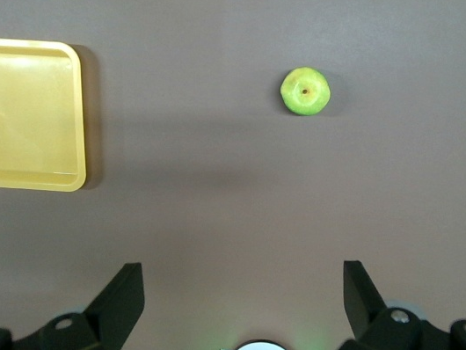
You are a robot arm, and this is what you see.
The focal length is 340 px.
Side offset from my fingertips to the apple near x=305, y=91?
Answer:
Right 76mm
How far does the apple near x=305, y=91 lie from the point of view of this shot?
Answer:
527mm
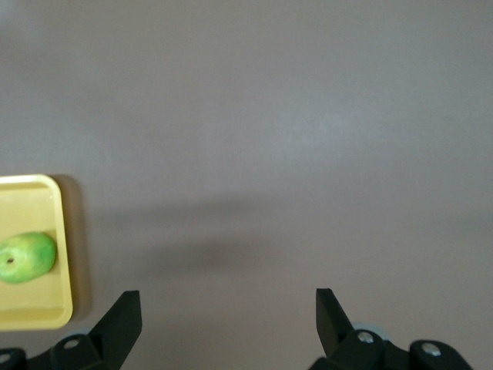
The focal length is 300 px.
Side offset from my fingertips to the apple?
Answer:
Left 329mm
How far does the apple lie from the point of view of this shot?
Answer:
457mm
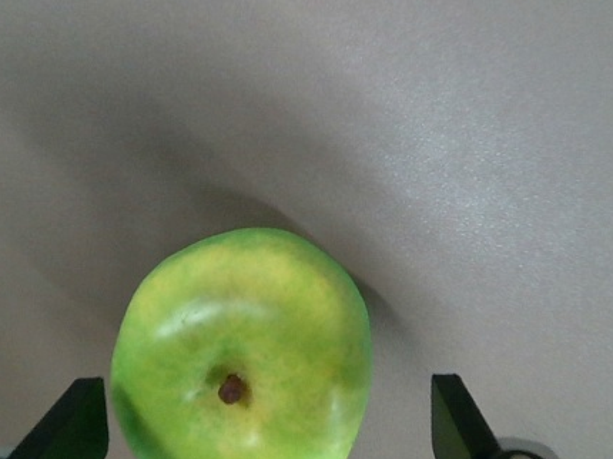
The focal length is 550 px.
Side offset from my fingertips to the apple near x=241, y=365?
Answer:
Left 6mm
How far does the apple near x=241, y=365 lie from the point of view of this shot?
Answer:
144mm
